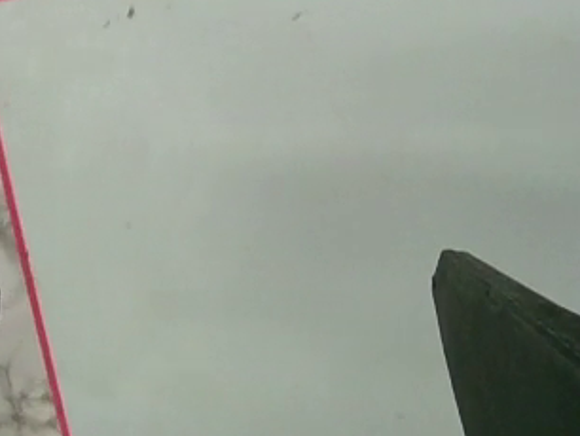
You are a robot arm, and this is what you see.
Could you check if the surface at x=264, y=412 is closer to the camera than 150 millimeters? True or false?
false

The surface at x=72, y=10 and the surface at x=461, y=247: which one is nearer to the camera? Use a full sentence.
Looking at the surface at x=72, y=10 and the surface at x=461, y=247, what sits nearer the lens is the surface at x=461, y=247.

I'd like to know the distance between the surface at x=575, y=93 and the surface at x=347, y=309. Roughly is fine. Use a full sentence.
Taking depth into account, the surface at x=575, y=93 and the surface at x=347, y=309 are 129 millimeters apart.

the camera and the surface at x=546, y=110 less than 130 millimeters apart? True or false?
false

